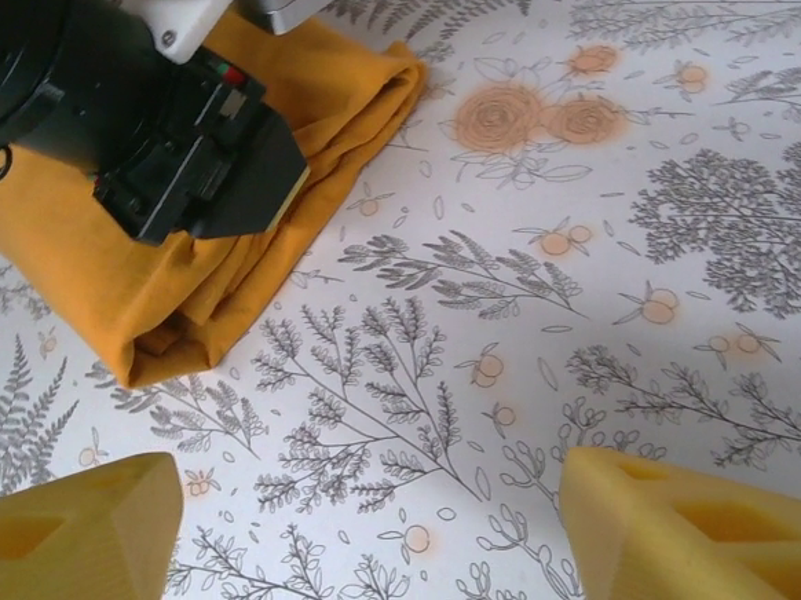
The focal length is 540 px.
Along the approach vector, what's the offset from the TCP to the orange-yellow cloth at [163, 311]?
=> About 4.8 inches along the axis.
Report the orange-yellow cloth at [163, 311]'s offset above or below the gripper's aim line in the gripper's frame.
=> Move the gripper 1.4 inches down.
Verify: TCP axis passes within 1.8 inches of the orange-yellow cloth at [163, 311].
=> no
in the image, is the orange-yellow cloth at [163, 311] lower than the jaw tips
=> No.
